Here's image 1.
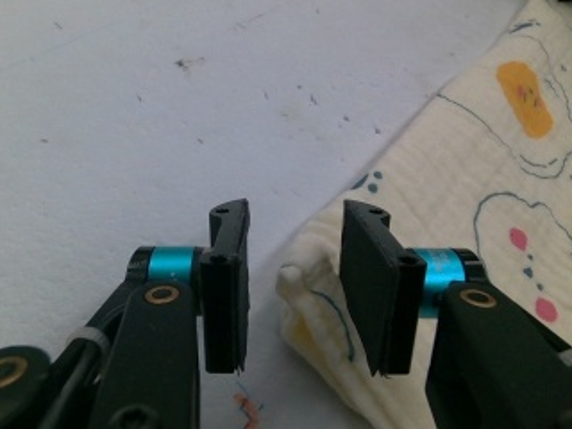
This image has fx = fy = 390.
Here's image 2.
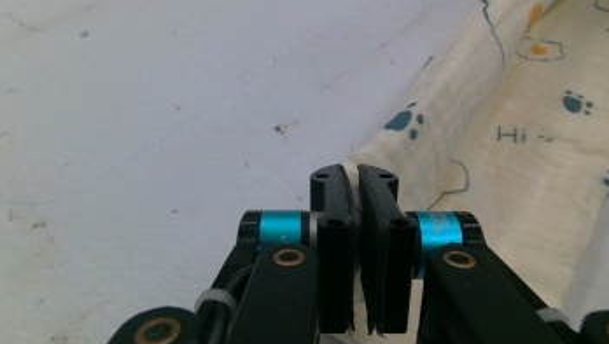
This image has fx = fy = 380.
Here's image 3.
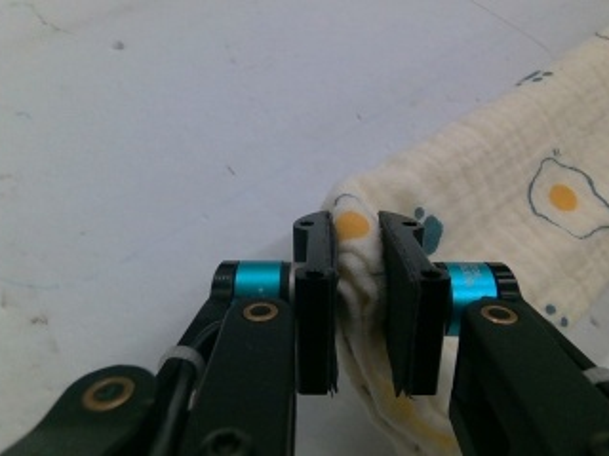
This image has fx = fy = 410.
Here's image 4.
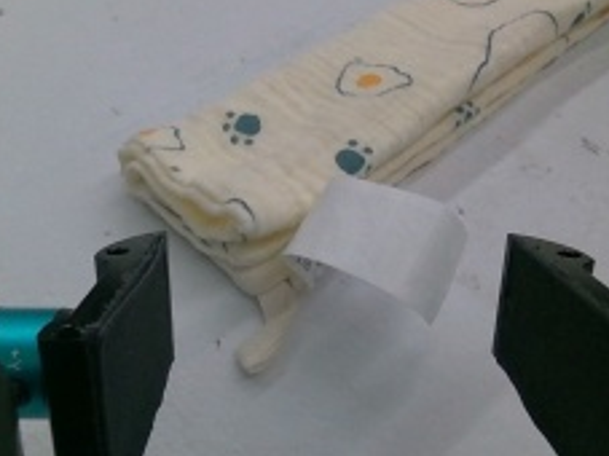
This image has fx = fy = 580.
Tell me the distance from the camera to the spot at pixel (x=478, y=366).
The spot at pixel (x=478, y=366) is at a depth of 182 millimetres.
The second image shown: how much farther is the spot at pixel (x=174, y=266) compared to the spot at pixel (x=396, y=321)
The depth of the spot at pixel (x=174, y=266) exceeds that of the spot at pixel (x=396, y=321) by 72 millimetres.
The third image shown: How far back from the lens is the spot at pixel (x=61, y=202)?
The camera is separated from the spot at pixel (x=61, y=202) by 158 millimetres.
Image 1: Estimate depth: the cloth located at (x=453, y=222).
The depth at the cloth located at (x=453, y=222) is 135 millimetres.
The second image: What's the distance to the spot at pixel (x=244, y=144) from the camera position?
The distance from the camera to the spot at pixel (x=244, y=144) is 191 millimetres.
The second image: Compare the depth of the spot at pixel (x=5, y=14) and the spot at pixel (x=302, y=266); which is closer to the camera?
Out of the spot at pixel (x=5, y=14) and the spot at pixel (x=302, y=266), closest to the camera is the spot at pixel (x=302, y=266).
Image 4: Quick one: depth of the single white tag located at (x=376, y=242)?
Looking through the camera, the single white tag located at (x=376, y=242) is about 159 millimetres away.
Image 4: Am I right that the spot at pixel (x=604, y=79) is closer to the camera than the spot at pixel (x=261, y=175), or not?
no
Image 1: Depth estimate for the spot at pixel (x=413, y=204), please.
Measured from the camera, the spot at pixel (x=413, y=204) is 129 millimetres away.
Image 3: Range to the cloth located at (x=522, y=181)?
The depth at the cloth located at (x=522, y=181) is 133 millimetres.
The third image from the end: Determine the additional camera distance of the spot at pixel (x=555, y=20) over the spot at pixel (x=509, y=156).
From the camera, the spot at pixel (x=555, y=20) is more distant than the spot at pixel (x=509, y=156) by 74 millimetres.
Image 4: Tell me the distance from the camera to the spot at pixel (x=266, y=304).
By my estimate, the spot at pixel (x=266, y=304) is 186 millimetres from the camera.
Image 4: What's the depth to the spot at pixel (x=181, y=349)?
The image puts the spot at pixel (x=181, y=349) at a depth of 177 millimetres.
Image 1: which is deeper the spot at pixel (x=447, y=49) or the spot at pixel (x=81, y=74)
In terms of distance to the camera, between the spot at pixel (x=447, y=49) and the spot at pixel (x=81, y=74) the larger belongs to the spot at pixel (x=447, y=49).
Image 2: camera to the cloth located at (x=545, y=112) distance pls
The cloth located at (x=545, y=112) has a depth from the camera of 200 millimetres.
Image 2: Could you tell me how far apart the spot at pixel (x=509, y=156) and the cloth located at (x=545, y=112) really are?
The distance from the spot at pixel (x=509, y=156) to the cloth located at (x=545, y=112) is 42 millimetres.
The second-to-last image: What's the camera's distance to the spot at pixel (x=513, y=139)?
Seen from the camera, the spot at pixel (x=513, y=139) lies at a depth of 138 millimetres.
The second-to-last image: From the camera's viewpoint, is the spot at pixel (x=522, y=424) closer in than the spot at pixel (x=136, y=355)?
yes
